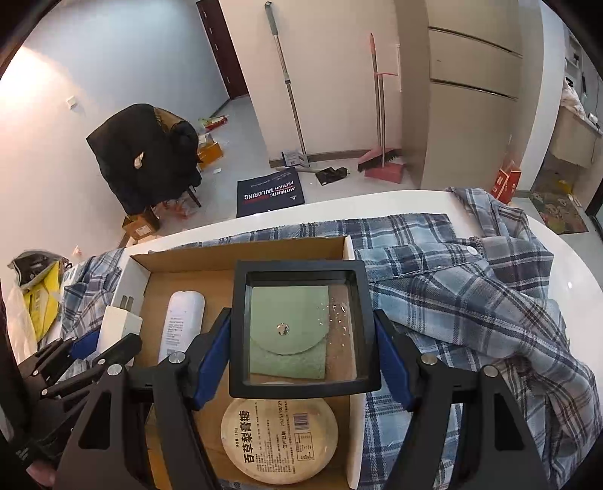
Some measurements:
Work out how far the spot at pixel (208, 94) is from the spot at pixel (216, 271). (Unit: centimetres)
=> 369.1 cm
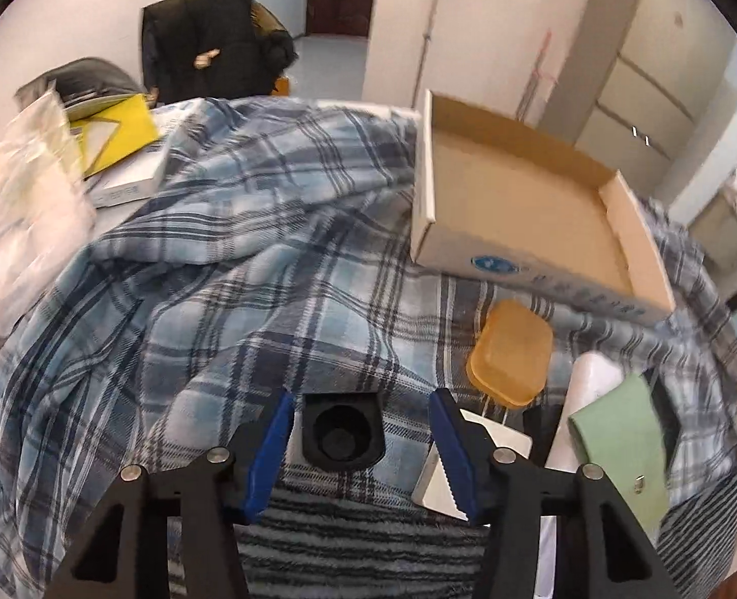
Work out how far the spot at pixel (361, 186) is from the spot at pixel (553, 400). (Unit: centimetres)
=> 19.4 cm
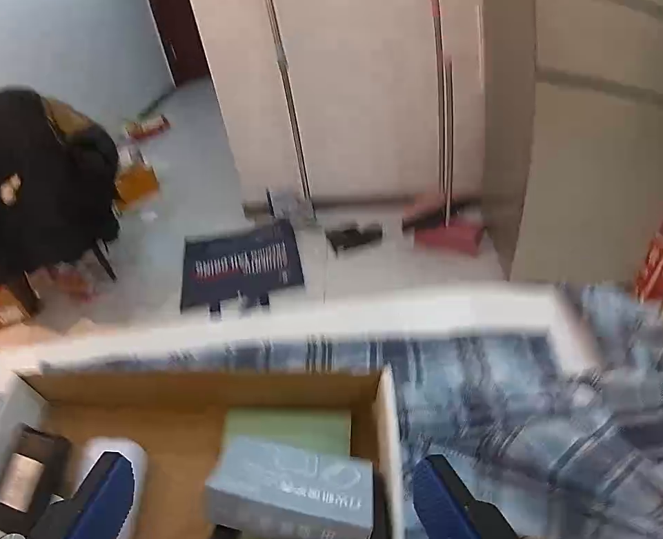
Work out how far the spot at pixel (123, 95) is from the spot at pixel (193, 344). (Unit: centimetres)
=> 331.9 cm
